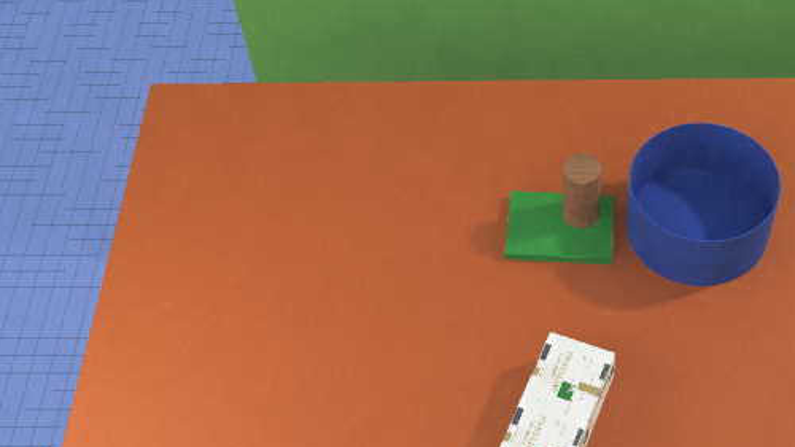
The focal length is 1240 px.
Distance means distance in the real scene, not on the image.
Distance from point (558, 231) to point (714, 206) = 5.6 inches
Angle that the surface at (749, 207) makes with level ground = 1 degree
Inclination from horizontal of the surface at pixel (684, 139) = 90 degrees
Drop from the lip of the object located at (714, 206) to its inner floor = 2.5 inches
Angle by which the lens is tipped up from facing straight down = 36 degrees
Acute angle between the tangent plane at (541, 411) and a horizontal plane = 0 degrees
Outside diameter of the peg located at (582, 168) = 1.3 inches
